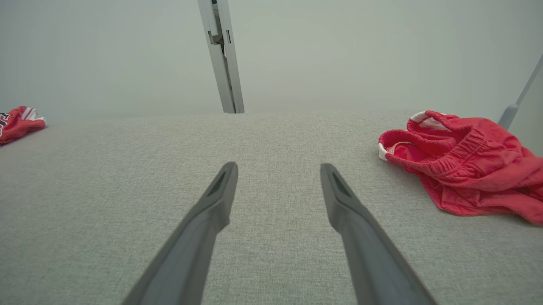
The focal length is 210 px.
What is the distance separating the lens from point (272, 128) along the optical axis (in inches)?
14.20

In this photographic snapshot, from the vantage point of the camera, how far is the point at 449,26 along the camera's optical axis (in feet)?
1.84

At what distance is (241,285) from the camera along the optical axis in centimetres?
16.5

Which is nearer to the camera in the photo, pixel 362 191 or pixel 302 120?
pixel 362 191

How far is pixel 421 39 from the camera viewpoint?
0.59 meters

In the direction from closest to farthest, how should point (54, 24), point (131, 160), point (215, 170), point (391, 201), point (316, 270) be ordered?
point (316, 270) → point (391, 201) → point (215, 170) → point (131, 160) → point (54, 24)

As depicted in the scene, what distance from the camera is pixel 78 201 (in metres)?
0.25

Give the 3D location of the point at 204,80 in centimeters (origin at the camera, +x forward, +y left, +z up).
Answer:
(69.6, 22.0, 23.9)

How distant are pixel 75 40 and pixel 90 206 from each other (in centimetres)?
71.9

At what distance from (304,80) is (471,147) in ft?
1.77

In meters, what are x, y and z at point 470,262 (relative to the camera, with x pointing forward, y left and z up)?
(0.164, -0.165, -0.091)

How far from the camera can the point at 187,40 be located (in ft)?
2.06

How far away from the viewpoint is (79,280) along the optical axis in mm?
174

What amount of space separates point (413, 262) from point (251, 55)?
0.64 m

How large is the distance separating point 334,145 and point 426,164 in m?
0.12

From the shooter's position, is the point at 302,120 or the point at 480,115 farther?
the point at 480,115

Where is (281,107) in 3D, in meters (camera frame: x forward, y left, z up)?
(0.737, -0.041, 0.155)

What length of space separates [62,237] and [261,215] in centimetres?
21.0

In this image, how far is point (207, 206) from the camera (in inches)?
3.14

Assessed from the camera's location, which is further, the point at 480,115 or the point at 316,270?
the point at 480,115

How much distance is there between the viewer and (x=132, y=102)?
2.484 feet

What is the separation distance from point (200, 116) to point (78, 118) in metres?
0.71

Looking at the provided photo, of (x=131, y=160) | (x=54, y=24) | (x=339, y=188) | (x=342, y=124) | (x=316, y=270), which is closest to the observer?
(x=339, y=188)
